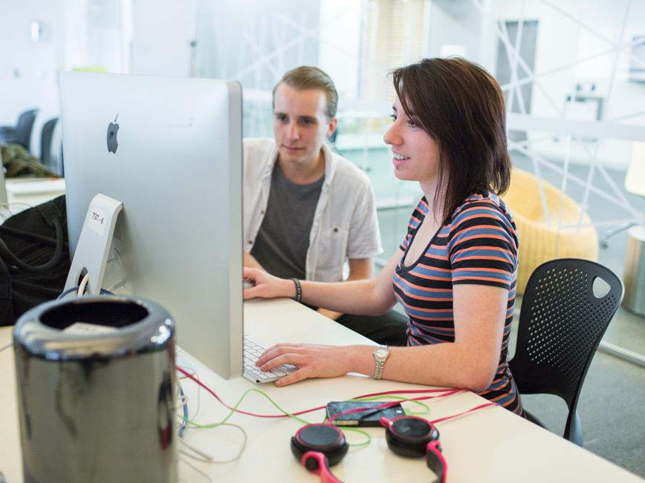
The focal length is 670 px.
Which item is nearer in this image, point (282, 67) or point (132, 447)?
point (132, 447)

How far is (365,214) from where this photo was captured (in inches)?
92.3

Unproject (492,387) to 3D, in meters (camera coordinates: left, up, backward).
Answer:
(-0.36, -0.31, -1.45)

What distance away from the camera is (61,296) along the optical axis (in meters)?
1.33

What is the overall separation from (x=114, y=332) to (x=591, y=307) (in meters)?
1.12

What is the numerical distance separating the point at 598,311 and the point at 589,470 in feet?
1.76

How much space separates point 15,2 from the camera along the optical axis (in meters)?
7.02

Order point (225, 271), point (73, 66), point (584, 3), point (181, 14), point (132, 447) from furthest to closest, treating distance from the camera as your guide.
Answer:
1. point (73, 66)
2. point (181, 14)
3. point (584, 3)
4. point (225, 271)
5. point (132, 447)

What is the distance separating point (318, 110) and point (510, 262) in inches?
46.4

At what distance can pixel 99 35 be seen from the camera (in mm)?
7368

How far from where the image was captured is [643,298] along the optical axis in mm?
3382

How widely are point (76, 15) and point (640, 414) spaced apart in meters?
7.04

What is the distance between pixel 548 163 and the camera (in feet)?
11.1

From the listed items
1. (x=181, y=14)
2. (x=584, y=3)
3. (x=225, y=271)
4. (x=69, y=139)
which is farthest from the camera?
(x=181, y=14)

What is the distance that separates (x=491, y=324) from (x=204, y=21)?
17.7ft

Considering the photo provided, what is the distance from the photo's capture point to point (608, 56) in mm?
3033

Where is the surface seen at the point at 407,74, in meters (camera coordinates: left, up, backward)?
(-0.18, 0.36, -1.46)

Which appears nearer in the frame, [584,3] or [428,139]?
[428,139]

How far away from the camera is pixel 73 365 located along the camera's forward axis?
68 cm

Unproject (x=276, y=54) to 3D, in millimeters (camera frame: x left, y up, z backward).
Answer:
(340, 1390, -4989)

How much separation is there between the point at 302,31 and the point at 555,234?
2284 mm

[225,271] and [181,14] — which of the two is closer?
[225,271]

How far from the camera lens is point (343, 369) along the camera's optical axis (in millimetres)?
1256
